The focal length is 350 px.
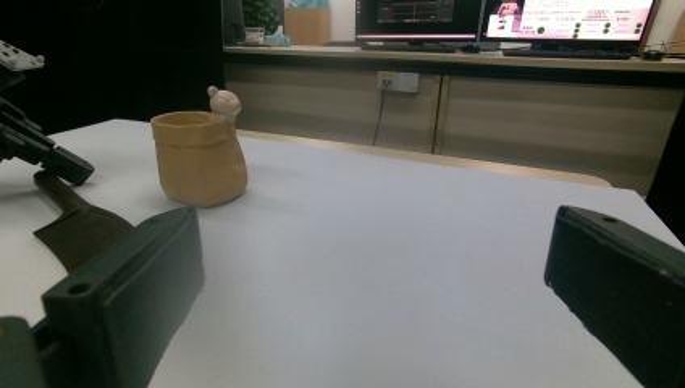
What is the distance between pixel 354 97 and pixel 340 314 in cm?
142.3

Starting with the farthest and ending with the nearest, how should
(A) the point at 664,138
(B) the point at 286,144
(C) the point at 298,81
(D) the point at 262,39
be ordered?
(D) the point at 262,39, (C) the point at 298,81, (A) the point at 664,138, (B) the point at 286,144

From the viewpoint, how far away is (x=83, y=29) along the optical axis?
0.93 meters

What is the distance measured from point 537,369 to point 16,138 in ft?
1.48

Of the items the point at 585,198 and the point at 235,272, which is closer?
the point at 235,272

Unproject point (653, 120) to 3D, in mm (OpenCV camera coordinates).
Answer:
(1069, -251, 1197)

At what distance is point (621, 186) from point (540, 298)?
4.733ft

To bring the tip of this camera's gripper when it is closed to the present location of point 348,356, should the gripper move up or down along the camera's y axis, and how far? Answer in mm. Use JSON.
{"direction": "down", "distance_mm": 78}

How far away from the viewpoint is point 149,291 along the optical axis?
62 millimetres

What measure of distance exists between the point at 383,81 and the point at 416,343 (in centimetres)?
137.9

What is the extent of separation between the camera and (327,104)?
1.60 m

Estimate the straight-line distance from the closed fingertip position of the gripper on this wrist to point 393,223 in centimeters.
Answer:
19.7

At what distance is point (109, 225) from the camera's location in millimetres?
282

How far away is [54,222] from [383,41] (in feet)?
5.66

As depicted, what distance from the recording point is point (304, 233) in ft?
0.95

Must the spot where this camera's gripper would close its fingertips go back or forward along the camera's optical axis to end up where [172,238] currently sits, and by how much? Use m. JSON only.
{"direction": "back", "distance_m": 0.043}

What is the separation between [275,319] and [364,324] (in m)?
0.05

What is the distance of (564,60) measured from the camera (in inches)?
46.82

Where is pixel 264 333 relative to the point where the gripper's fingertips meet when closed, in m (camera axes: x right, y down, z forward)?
(-0.052, 0.071, 0.082)

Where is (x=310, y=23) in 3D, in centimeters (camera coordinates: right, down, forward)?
(-18.7, -102.9, 211.7)

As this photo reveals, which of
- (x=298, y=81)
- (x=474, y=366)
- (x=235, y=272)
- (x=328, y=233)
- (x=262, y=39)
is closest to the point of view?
(x=474, y=366)

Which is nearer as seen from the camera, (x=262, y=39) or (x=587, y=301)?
(x=587, y=301)

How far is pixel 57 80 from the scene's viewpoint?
90.2 cm

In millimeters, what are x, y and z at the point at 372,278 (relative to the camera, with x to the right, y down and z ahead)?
(21, 58, 238)

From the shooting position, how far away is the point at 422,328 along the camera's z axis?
0.650 ft

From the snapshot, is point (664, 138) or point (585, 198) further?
point (664, 138)

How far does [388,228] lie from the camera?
297 mm
